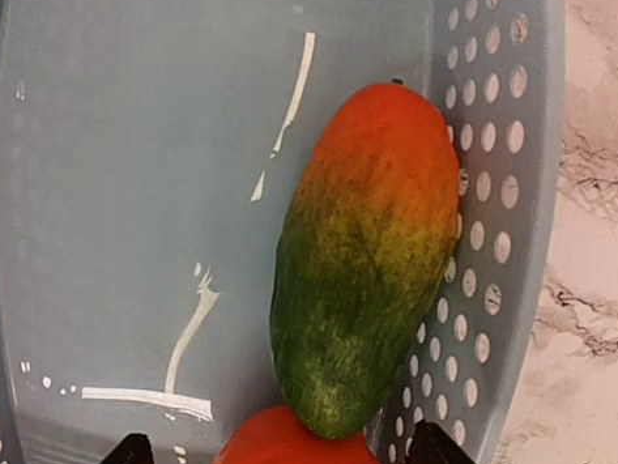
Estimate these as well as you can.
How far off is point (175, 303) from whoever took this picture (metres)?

I'd estimate 0.183 m.

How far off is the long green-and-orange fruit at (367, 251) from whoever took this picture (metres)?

I'd estimate 0.126 m.

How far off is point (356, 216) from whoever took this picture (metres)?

I'd estimate 0.126 m.

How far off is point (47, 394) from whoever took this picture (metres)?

I'd estimate 0.189 m.

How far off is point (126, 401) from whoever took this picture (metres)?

I'd estimate 0.191 m.

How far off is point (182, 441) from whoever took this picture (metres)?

I'd estimate 0.196 m.

